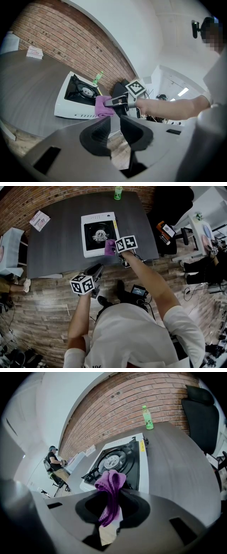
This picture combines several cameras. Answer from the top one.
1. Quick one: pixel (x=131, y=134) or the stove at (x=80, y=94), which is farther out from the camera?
The stove at (x=80, y=94)
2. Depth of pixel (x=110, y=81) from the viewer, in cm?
Approx. 108.0 cm
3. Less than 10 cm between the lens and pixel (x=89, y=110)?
Nope
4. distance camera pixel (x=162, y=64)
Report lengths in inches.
Approx. 43.2 in
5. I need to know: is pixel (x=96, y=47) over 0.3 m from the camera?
Yep
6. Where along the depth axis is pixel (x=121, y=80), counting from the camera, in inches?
Approx. 48.0 in
